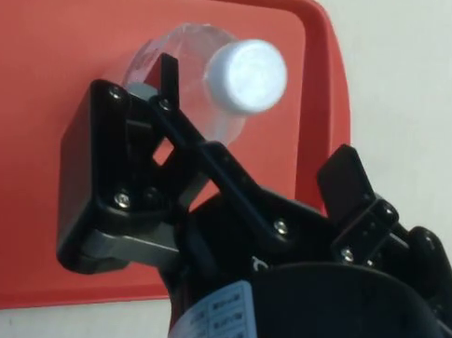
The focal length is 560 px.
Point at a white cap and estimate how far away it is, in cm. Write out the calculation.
Location: (245, 74)
Edges: (211, 91), (283, 62)
Span in the image = √((283 − 211)² + (91 − 62)²) = 78 px
True span ≈ 3.5 cm
Depth = focal length × true span ÷ span in the image = 560 × 3.5 ÷ 78 = 25.1 cm
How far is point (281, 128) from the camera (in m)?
0.505
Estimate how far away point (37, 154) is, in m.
0.435
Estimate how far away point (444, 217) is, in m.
0.580
